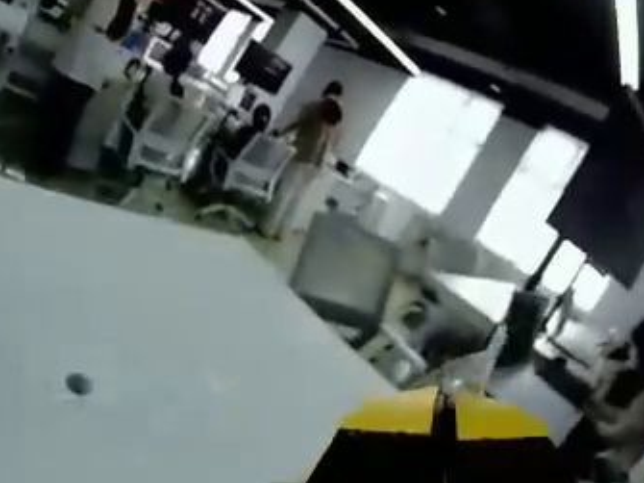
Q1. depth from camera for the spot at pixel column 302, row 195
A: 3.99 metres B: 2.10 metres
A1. A

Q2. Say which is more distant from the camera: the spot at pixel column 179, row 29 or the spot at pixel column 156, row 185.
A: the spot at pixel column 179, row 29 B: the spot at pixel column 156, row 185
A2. B

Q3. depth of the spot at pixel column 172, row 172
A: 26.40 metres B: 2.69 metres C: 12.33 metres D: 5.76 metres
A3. B

